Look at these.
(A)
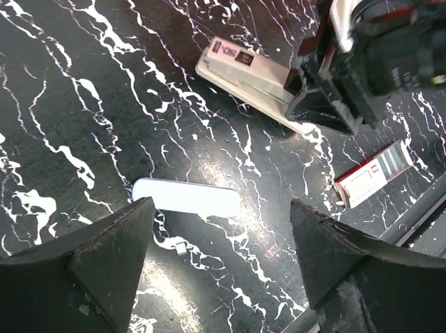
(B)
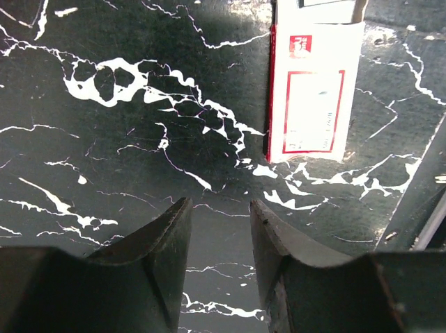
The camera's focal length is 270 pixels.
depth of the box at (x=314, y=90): 5 in
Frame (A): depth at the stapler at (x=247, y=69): 10 in
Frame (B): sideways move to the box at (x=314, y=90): right: 2 in
